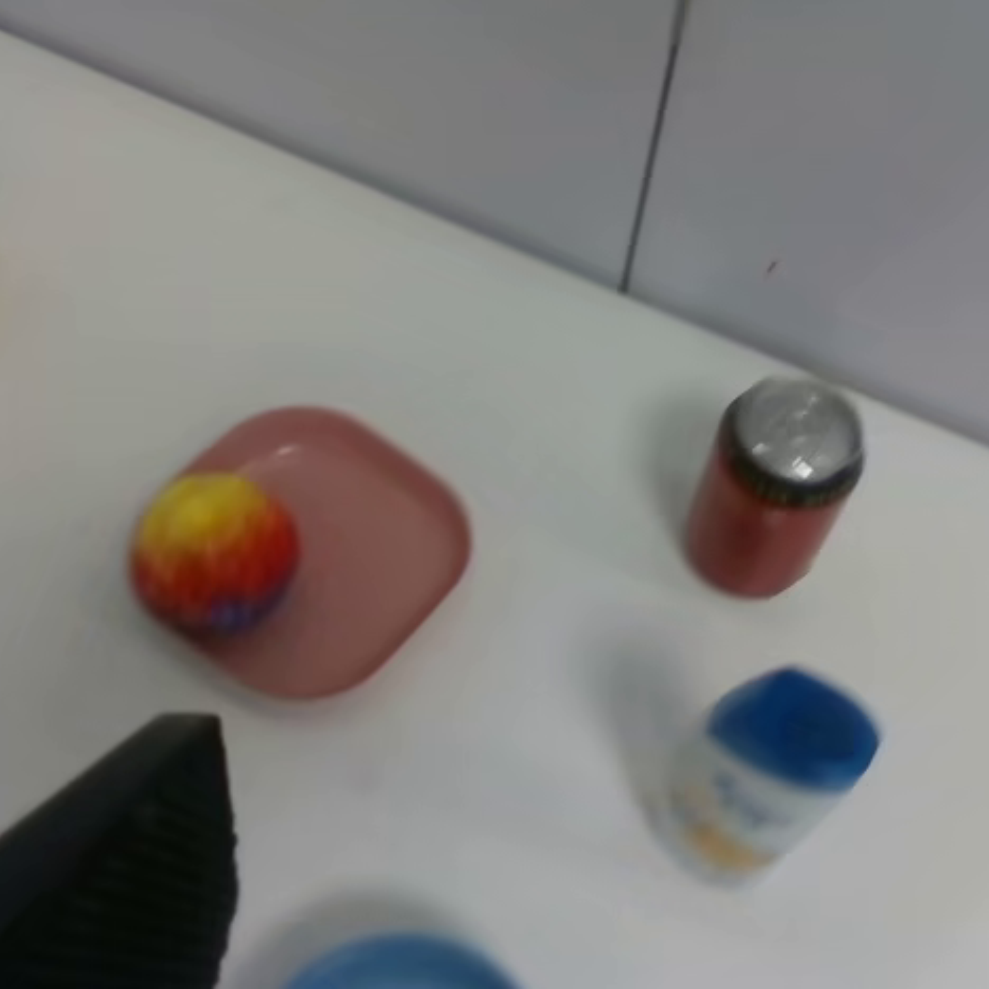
whats the distance gripper tips -> the blue bowl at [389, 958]
A rough figure will do.

39 cm

whats the distance gripper tips -> the ball at [216, 544]
A rough figure will do.

44 cm

